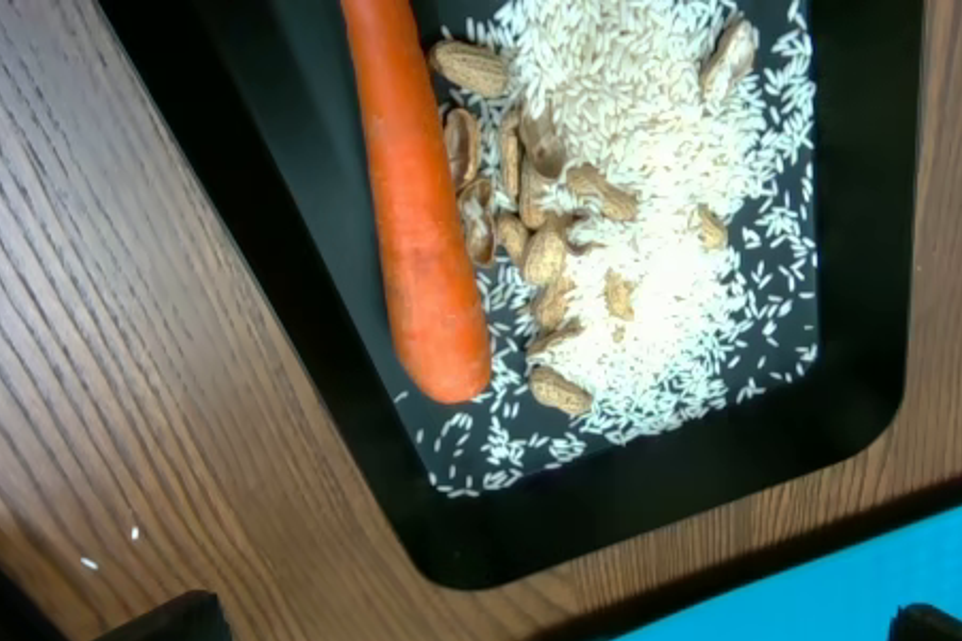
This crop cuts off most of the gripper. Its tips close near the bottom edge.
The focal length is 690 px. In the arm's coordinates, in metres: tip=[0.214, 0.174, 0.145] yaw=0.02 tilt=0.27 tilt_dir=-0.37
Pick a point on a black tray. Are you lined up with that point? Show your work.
Black tray: pixel (579, 522)
Where the gripper would land: (451, 275)
Gap right in the picture: about 0.042 m
Gap up in the picture: about -0.107 m
Picture right, in the arm's axes = (cos(yaw), sin(yaw)) = (cos(0.02), sin(0.02)) = (1.000, 0.020)
Picture up, in the arm's axes = (-sin(yaw), cos(yaw)) = (-0.020, 1.000)
Move = gap right * picture right + gap up * picture up = 0.042 * (1.000, 0.020) + (-0.107) * (-0.020, 1.000) = (0.044, -0.106) m
Target = tip + move = (0.214, 0.174) + (0.044, -0.106) = (0.258, 0.068) m
Length of the move = sqrt(0.044^2 + (-0.106)^2) = 0.115 m
Lined up (within 0.02 m)? 0.115 >= 0.02, so no
